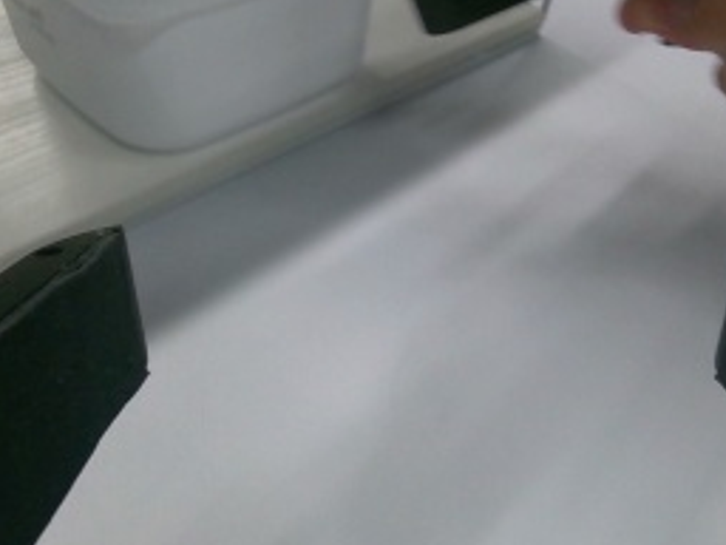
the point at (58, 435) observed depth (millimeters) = 74
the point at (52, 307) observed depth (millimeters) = 74
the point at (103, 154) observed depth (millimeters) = 220
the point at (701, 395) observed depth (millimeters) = 195
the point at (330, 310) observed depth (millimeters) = 204
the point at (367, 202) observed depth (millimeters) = 240
